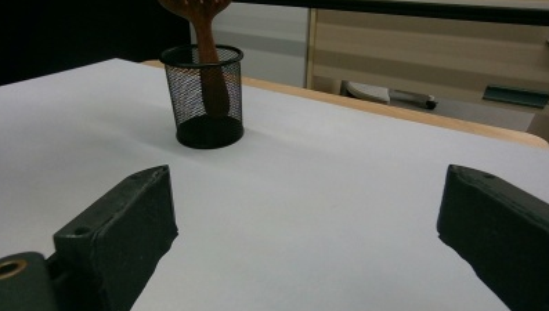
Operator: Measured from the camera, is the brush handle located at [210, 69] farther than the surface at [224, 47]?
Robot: Nope.
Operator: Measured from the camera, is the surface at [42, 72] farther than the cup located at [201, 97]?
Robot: Yep.
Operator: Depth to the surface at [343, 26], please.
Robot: The depth is 139.8 centimetres.
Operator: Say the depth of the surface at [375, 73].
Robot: 143.7 centimetres, roughly.
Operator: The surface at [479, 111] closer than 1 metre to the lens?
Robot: Nope.
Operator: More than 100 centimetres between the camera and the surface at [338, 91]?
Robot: Yep.
